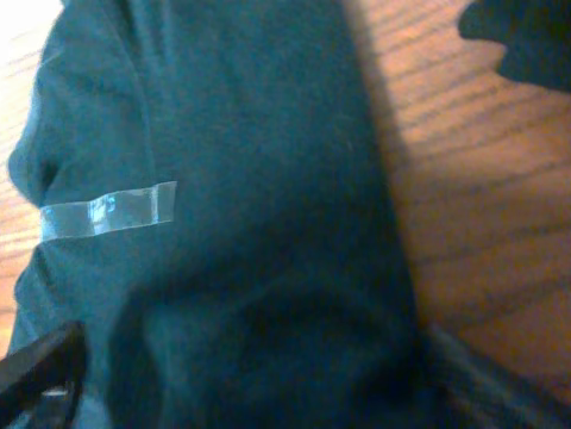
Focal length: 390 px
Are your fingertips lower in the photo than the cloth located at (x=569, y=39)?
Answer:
Yes.
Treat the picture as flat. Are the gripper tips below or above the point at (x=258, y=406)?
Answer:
Above.
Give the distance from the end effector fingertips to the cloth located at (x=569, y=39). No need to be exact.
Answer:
Approximately 10 cm.
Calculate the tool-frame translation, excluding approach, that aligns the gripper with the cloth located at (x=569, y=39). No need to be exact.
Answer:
Right by 7 cm, then up by 7 cm.
